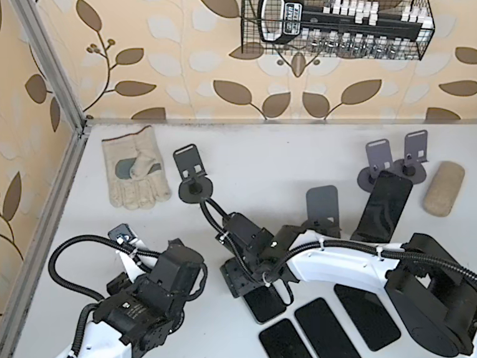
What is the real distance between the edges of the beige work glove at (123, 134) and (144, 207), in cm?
24.0
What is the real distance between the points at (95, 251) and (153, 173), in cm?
42.0
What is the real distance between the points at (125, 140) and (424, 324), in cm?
89.5
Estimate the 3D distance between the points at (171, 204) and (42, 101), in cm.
40.6
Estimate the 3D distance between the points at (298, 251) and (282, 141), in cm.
58.3
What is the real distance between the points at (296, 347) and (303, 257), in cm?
28.7
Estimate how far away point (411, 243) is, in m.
0.57
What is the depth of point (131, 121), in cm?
126.3
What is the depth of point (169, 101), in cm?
121.4
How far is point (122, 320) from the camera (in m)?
0.58
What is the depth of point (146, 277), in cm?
64.0
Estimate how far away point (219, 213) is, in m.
0.84
